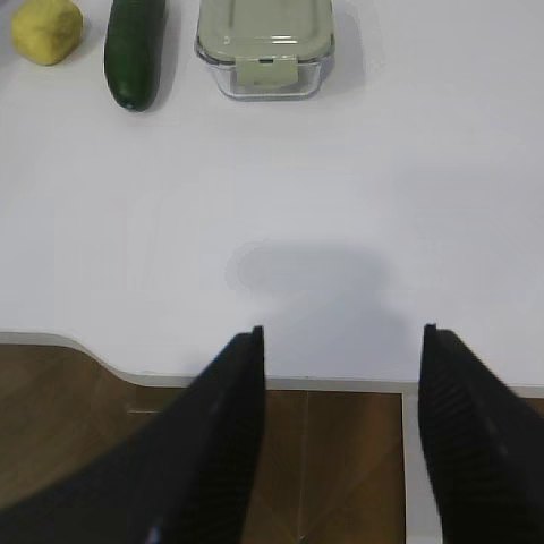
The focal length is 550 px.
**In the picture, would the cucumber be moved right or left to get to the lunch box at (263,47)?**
Right

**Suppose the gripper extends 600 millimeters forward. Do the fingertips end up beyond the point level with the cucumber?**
Yes

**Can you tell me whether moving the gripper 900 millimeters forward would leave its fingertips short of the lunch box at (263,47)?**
No

